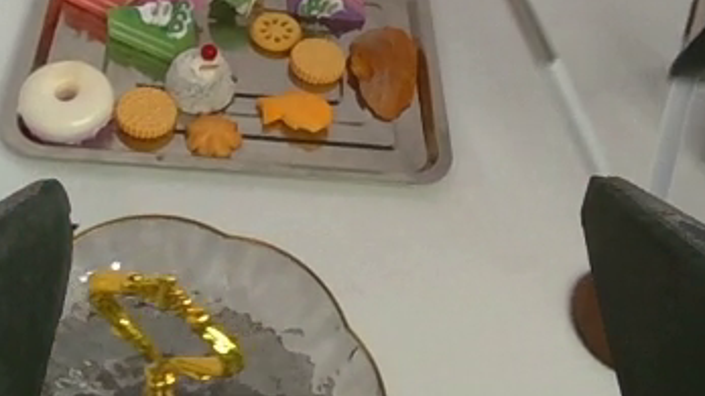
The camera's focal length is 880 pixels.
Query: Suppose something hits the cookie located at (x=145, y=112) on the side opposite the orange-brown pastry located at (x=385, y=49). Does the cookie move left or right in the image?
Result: Right
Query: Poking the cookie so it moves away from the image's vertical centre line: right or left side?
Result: Right
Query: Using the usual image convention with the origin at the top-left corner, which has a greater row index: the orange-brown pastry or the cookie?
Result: The cookie
